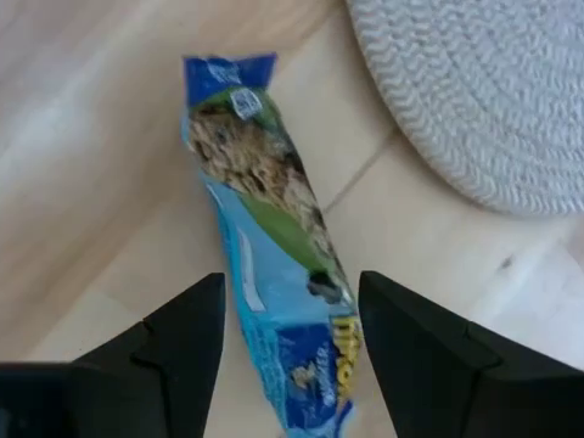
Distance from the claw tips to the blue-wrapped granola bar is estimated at 1.9cm.
